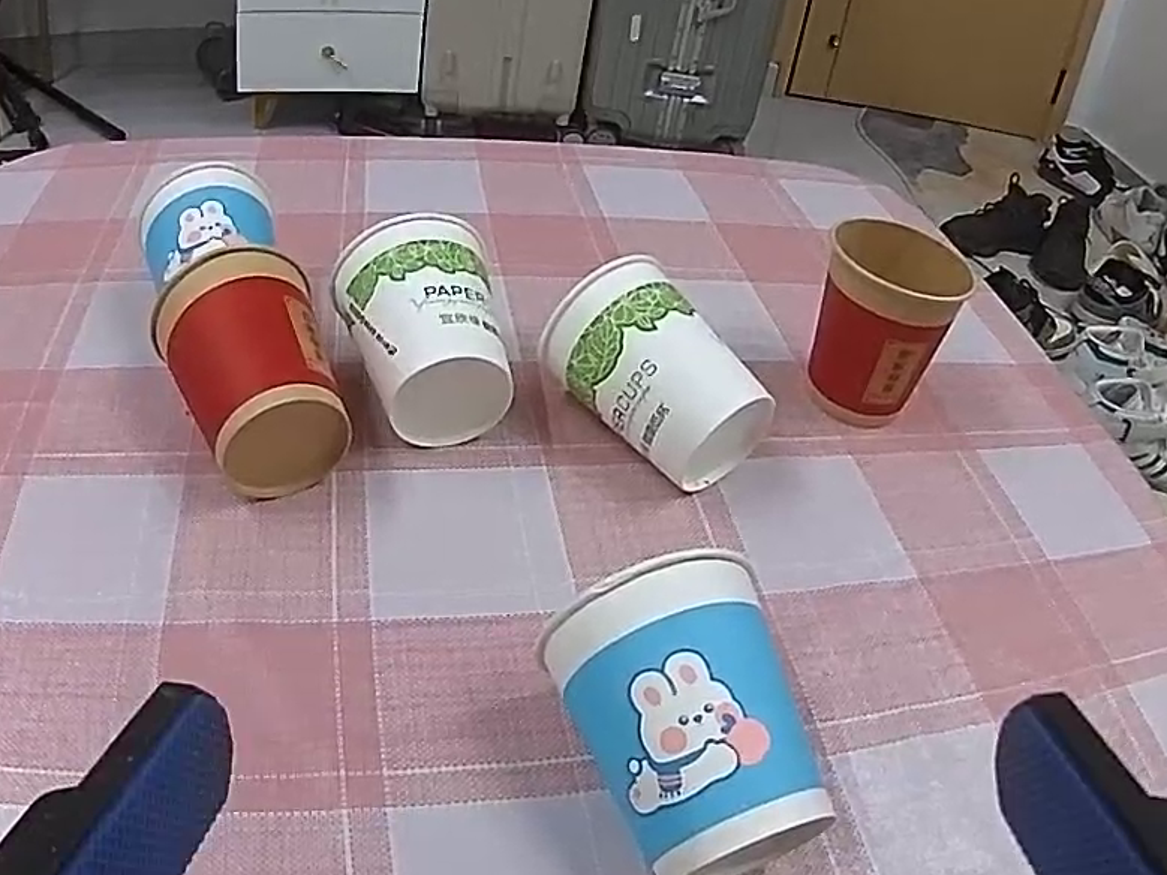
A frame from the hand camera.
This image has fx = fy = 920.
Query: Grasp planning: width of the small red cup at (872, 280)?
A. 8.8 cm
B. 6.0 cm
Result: B.
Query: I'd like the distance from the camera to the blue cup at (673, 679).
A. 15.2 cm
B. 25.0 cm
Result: B.
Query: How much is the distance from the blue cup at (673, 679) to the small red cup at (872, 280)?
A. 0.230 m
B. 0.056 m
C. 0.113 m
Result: A.
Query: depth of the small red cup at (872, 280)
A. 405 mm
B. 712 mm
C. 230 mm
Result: A.
